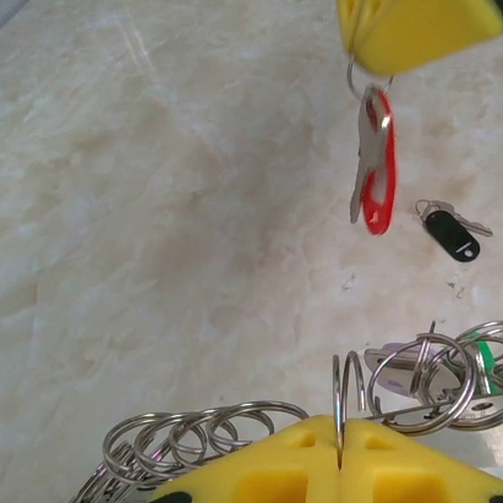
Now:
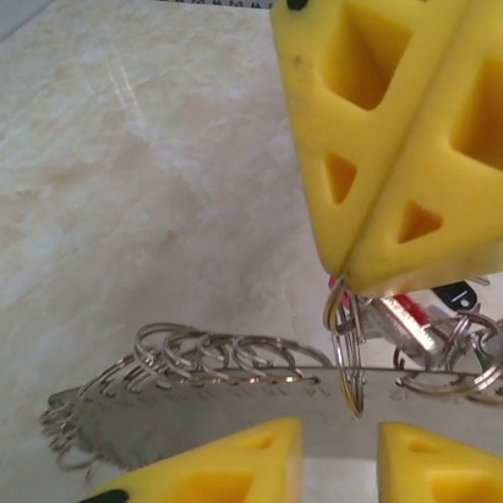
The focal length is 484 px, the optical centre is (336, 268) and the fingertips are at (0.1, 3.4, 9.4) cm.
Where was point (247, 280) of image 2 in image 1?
[267, 237]
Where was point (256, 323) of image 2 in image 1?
[277, 275]
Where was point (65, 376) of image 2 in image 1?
[108, 326]
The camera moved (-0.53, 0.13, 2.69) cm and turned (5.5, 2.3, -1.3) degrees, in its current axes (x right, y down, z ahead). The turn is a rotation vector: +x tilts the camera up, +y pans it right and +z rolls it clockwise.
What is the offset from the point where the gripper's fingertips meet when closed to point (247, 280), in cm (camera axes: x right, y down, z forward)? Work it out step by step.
In image 1: (267, 237)
Lens distortion: small
With the camera's turn undone = (267, 237) rotated by (-5.5, -2.3, 1.3) degrees = (247, 282)
Shift in y = 282 - 280 = 2 px, too small to triangulate
Depth ≈ 34.1 cm
Right of the camera = (x - centre x) * depth / focal length = (247 - 336) * 34.1 / 484 = -6.3 cm
Down from the camera = (y - centre y) * depth / focal length = (280 - 268) * 34.1 / 484 = 0.8 cm
From the fingertips = (right, down, depth) - fingertips = (-6.3, 0.8, 34.1) - (0.1, 3.4, 9.4) = (-6.4, -2.6, 24.7) cm
Between the fingers? no
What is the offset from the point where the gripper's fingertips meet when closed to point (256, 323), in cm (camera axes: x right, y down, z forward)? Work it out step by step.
In image 1: (277, 275)
Lens distortion: small
With the camera's turn undone = (277, 275) rotated by (-5.5, -2.3, 1.3) degrees = (256, 320)
Shift in y = 320 - 323 = -3 px, too small to triangulate
Depth ≈ 31.9 cm
Right of the camera = (x - centre x) * depth / focal length = (256 - 336) * 31.9 / 484 = -5.3 cm
Down from the camera = (y - centre y) * depth / focal length = (323 - 268) * 31.9 / 484 = 3.6 cm
From the fingertips = (right, down, depth) - fingertips = (-5.3, 3.6, 31.9) - (0.1, 3.4, 9.4) = (-5.4, 0.2, 22.5) cm
Between the fingers? no
